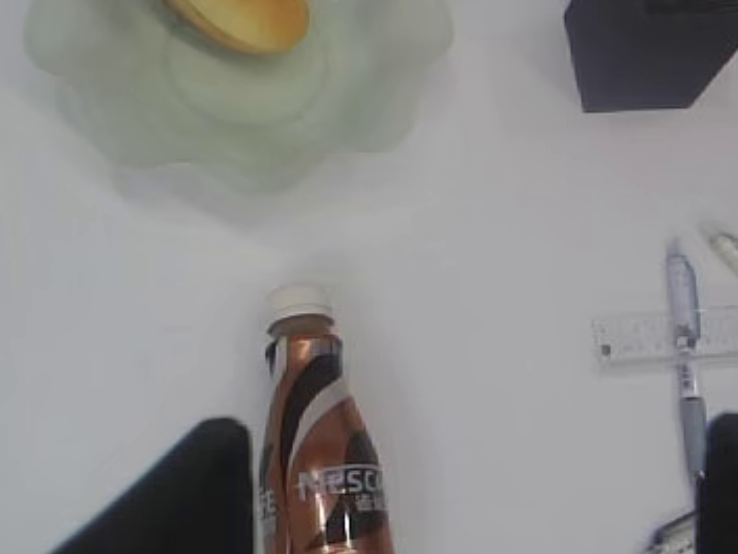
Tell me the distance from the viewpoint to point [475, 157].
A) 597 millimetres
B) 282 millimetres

A

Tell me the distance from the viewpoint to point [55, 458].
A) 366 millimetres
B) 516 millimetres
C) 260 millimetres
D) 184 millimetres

B

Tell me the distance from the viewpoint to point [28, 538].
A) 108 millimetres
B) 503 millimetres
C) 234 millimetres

B

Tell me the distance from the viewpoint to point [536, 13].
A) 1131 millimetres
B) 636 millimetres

B

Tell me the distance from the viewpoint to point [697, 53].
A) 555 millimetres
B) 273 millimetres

A

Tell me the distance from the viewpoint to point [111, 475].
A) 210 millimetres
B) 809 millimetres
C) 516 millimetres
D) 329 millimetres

C

